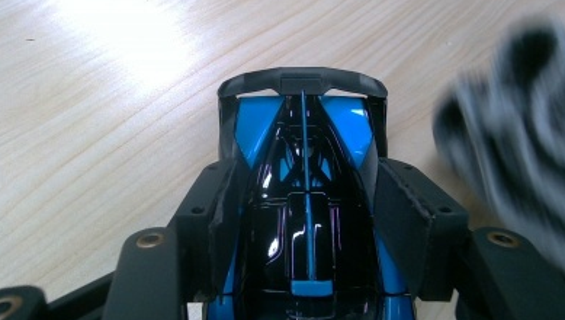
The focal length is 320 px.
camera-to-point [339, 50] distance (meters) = 0.192
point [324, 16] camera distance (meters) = 0.210
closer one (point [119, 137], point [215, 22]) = point [119, 137]
